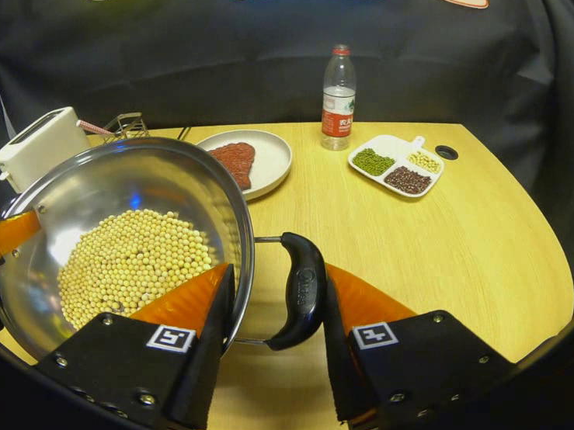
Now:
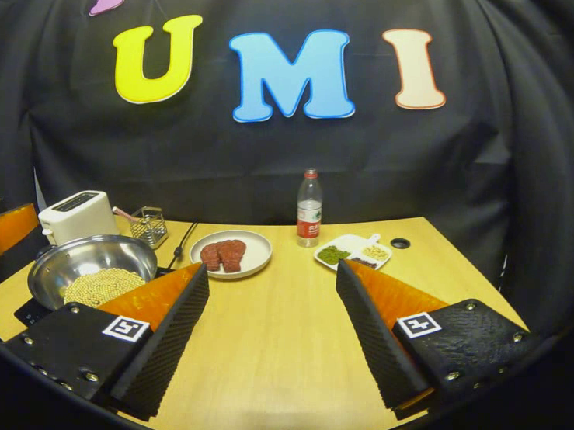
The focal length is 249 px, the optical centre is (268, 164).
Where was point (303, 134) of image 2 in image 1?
[323, 12]
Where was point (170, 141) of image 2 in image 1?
[150, 32]
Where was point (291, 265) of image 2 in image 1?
[319, 175]
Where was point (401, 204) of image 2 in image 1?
[441, 106]
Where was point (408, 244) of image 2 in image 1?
[454, 154]
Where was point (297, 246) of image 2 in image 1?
[324, 149]
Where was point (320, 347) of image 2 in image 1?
hidden
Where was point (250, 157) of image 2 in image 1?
[255, 39]
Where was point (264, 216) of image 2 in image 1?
[276, 111]
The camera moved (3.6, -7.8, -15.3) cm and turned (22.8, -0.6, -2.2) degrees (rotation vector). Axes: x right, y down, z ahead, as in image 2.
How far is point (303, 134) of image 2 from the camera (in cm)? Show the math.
Same point in image 1: (323, 12)
Lens distortion: too large to triangulate
Depth by eye ≈ 70.3 cm
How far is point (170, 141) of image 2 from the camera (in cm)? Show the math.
Same point in image 1: (150, 32)
Lens distortion: too large to triangulate
Depth by eye ≈ 73.1 cm
